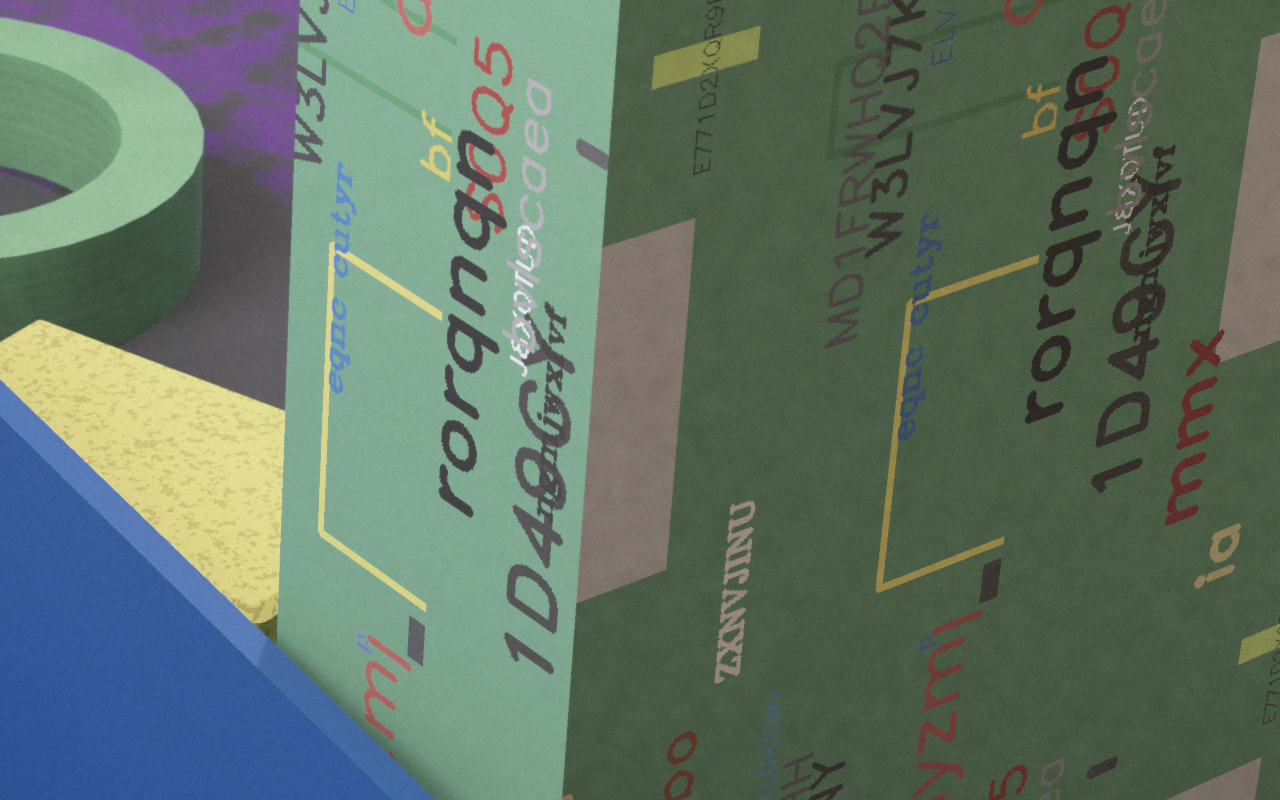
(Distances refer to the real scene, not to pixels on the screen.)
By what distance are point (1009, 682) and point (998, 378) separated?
2.01 inches

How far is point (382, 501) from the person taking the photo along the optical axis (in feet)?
1.96

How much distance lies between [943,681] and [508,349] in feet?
0.30

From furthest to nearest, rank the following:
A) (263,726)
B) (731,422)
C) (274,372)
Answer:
(274,372) > (263,726) > (731,422)

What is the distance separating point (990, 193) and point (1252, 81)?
48 mm

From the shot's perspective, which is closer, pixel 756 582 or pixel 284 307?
pixel 756 582

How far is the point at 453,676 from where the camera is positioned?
0.59 meters

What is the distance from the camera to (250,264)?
873mm

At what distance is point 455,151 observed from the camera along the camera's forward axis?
1.849 feet

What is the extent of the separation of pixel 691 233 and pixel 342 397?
2.54 inches

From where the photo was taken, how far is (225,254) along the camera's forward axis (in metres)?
0.88

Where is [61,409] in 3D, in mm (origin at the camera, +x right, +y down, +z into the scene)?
(-95, 2, 765)

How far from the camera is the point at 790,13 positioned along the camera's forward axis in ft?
1.80

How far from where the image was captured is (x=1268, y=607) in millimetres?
669

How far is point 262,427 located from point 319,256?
0.17 meters

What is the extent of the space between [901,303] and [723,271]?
3.4 cm

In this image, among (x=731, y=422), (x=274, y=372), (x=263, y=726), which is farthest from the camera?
(x=274, y=372)

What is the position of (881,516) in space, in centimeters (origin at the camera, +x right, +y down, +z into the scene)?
(3.1, 1.5, 60.2)

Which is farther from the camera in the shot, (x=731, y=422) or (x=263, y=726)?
(x=263, y=726)

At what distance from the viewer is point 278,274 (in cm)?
87.0

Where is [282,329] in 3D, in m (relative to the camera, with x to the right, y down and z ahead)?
(-0.065, -0.013, 0.851)

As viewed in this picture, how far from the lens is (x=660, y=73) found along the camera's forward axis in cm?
54.0
